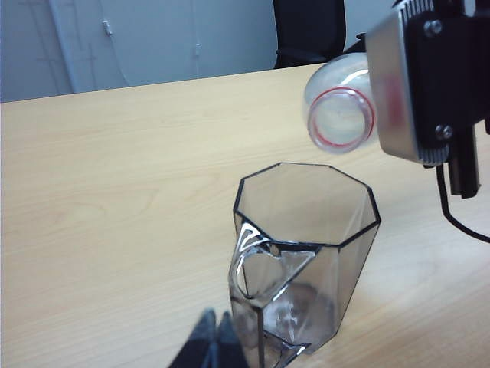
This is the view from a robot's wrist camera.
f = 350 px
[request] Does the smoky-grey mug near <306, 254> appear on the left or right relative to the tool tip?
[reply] Right, I think.
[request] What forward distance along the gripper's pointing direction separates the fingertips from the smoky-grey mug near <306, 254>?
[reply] The smoky-grey mug near <306, 254> is 6.0 cm ahead.
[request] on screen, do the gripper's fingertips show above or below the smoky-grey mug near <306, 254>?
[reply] The gripper's fingertips appear below the smoky-grey mug near <306, 254> in the 2D image.
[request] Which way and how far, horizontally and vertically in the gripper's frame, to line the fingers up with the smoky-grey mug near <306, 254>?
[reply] Shift 3.4 cm right and 2.6 cm down.
